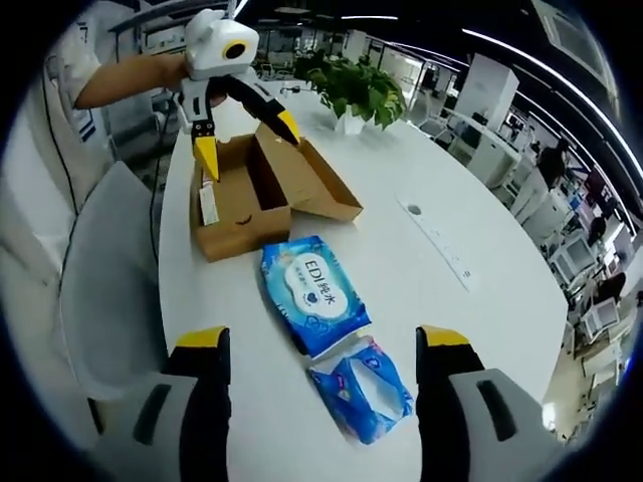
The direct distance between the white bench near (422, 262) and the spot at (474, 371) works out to 15.2 inches.
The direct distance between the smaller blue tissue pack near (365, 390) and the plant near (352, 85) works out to 30.5 inches.
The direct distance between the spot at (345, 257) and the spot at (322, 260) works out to 2.8 inches.
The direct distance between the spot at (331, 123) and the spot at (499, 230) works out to 31.1 inches.
